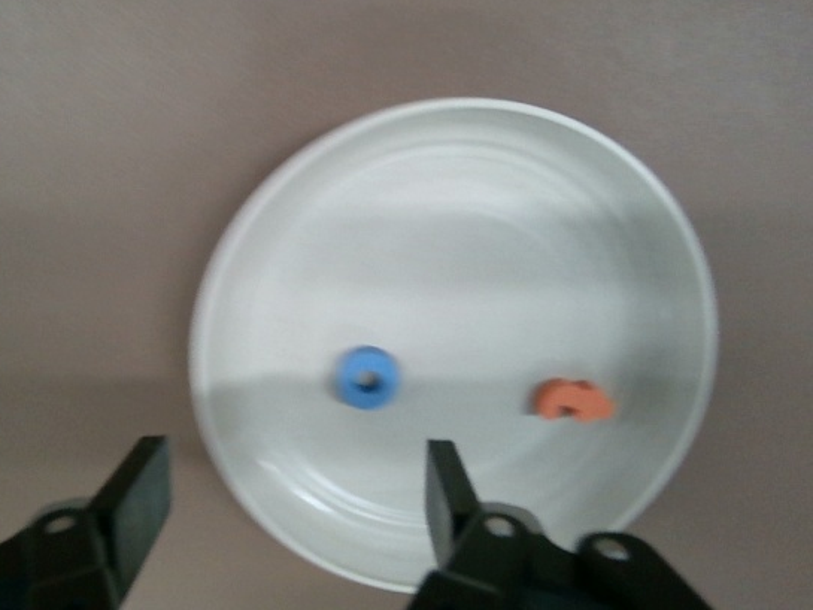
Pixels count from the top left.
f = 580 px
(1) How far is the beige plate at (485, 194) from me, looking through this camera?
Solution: 0.225 metres
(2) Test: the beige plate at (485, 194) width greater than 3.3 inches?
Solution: yep
